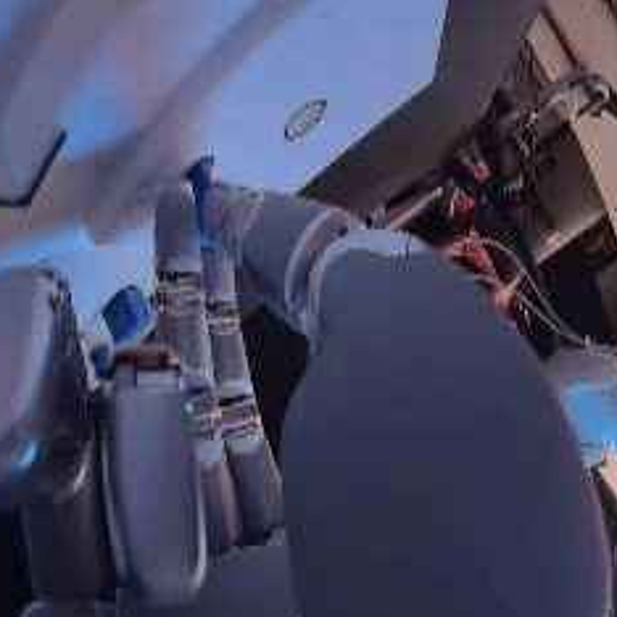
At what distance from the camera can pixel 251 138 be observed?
13.8 centimetres

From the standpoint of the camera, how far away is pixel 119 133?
88mm

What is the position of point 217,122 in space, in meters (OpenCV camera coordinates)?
(-0.031, -0.052, 0.115)

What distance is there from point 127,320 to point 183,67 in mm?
117

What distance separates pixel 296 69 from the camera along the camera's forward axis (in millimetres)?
120

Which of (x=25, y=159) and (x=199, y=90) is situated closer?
(x=25, y=159)

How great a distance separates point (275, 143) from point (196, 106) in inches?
2.38

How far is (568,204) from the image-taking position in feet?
3.952

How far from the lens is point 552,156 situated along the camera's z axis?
122.0 cm

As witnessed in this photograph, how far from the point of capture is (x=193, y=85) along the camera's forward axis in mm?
93

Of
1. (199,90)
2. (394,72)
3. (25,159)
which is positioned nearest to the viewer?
(25,159)

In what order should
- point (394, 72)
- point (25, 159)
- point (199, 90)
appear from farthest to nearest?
point (394, 72) → point (199, 90) → point (25, 159)

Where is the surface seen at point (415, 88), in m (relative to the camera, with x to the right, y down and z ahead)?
(0.074, -0.122, 0.222)

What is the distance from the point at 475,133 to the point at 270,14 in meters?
0.566

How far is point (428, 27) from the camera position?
155mm

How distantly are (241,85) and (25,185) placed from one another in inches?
2.81

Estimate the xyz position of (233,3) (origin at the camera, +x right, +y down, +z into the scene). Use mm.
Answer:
(-19, -63, 78)

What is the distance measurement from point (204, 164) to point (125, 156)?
32 millimetres

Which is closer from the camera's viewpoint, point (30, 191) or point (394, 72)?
point (30, 191)

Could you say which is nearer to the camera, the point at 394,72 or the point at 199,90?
the point at 199,90

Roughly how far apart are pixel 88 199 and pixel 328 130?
13.2 centimetres

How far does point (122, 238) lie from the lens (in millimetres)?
136

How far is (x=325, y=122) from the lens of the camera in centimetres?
17.9
